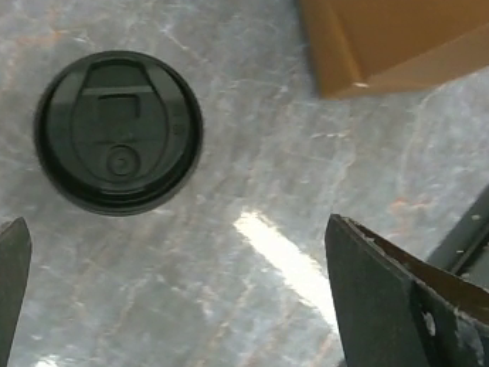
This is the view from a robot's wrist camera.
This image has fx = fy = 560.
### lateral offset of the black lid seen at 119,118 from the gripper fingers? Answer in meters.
0.030 m left

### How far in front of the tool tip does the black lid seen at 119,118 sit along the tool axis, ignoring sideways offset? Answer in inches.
4.6 in

